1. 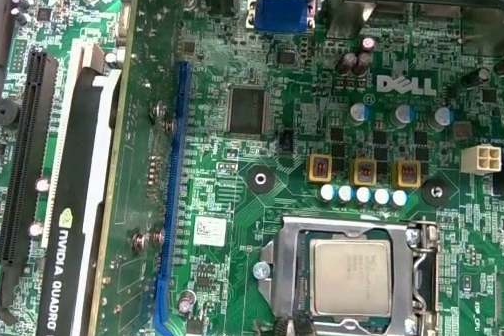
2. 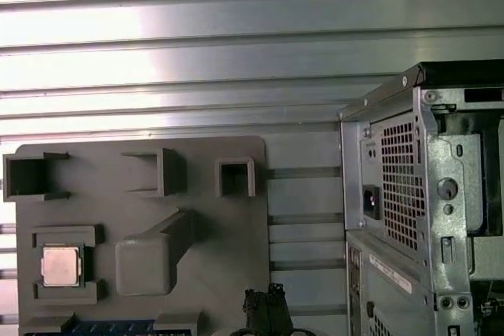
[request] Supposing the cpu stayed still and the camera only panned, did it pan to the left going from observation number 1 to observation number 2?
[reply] no
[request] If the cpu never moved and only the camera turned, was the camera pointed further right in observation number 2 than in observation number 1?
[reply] yes
